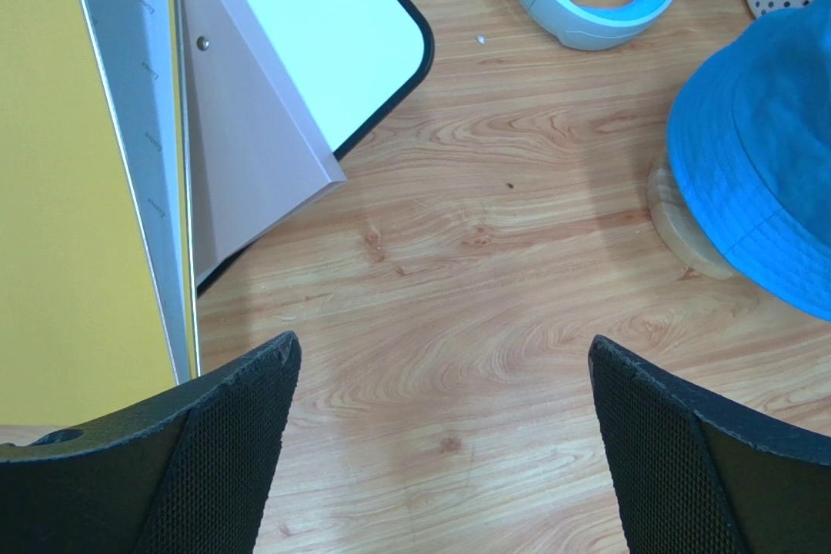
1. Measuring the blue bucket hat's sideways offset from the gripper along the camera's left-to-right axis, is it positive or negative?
positive
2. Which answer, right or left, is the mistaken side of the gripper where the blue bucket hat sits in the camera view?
left
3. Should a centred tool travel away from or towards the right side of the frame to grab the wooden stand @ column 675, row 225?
towards
